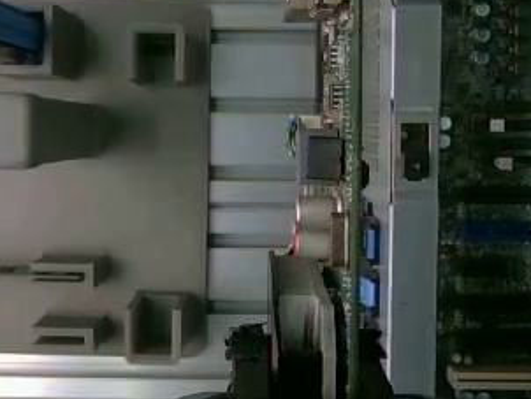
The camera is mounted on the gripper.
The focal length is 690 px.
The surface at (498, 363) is 16mm above the table.
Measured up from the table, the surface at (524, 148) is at 17mm.
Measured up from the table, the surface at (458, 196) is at 15mm.
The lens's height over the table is 403mm.
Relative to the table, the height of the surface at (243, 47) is 0mm.
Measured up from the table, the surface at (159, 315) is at 16mm.
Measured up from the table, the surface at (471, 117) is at 16mm.
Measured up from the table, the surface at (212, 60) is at 0mm.
